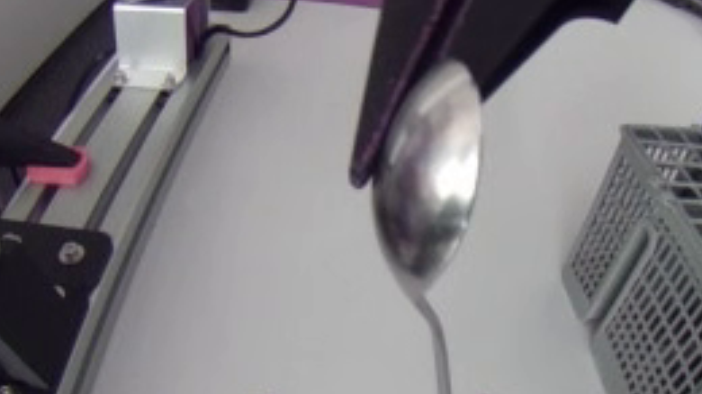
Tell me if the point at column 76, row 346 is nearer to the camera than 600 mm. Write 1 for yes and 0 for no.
1
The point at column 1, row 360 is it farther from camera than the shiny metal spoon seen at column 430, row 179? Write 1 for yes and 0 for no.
1
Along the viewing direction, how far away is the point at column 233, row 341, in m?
0.329 m from the camera.
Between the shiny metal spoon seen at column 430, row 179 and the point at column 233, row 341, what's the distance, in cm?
It comes to 26.4 cm.
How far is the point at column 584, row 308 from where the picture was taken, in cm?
That's 35.2 cm.
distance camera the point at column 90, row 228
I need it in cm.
33.7 cm.
